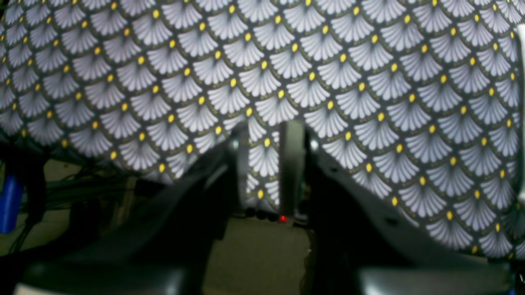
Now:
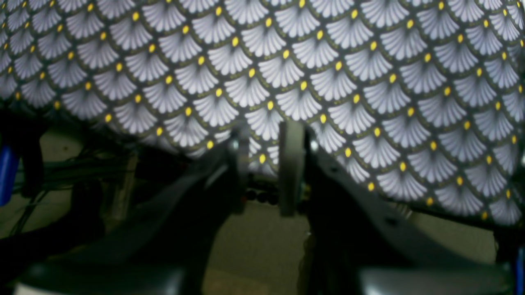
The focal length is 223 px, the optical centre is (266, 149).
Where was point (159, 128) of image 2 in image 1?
[161, 165]
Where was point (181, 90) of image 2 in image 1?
[183, 128]
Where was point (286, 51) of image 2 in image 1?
[281, 92]
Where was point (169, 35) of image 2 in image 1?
[171, 77]
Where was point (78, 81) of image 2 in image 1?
[85, 121]
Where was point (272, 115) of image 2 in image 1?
[269, 152]
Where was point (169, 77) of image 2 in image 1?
[171, 116]
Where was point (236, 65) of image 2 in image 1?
[234, 104]
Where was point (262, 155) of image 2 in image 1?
[260, 191]
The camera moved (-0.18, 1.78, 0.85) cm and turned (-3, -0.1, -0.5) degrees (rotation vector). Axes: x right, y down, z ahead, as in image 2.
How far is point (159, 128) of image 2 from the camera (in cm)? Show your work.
Match in image 1: (161, 165)
Lens distortion: small
With the camera's turn undone = (161, 165) rotated by (3, 0.1, 0.5) degrees = (162, 152)
Disparity in y = 152 - 128 = 24 px
Pixels from centre = 152 - 149 = 3 px
Depth = (focal length × move down - pixels from centre × move ahead) / disparity = (223 × 1.78 - 3 × 0.85) / 24 = (396.94 - 2.55) / 24 = 394.39 / 24 = 16.4 cm
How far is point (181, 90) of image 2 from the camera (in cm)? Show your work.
Match in image 1: (183, 128)
Lens distortion: small
With the camera's turn undone = (183, 128) rotated by (3, 0.1, 0.5) degrees = (183, 115)
Disparity in y = 115 - 90 = 25 px
Pixels from centre = 115 - 149 = -34 px
Depth = (focal length × move down - pixels from centre × move ahead) / disparity = (223 × 1.78 - (-34) × 0.85) / 25 = (396.94 - (-28.9)) / 25 = 425.84 / 25 = 17.0 cm
